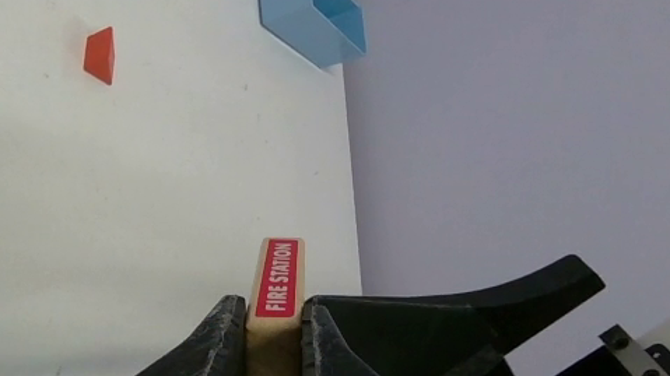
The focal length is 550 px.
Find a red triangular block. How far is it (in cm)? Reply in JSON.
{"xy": [98, 56], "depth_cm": 42.1}
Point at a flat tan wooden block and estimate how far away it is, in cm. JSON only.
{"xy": [276, 278], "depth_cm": 15.5}
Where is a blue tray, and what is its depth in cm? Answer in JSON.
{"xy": [311, 7], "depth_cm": 64.7}
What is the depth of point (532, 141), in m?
0.781
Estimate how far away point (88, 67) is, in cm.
42.2
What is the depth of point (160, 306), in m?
0.463
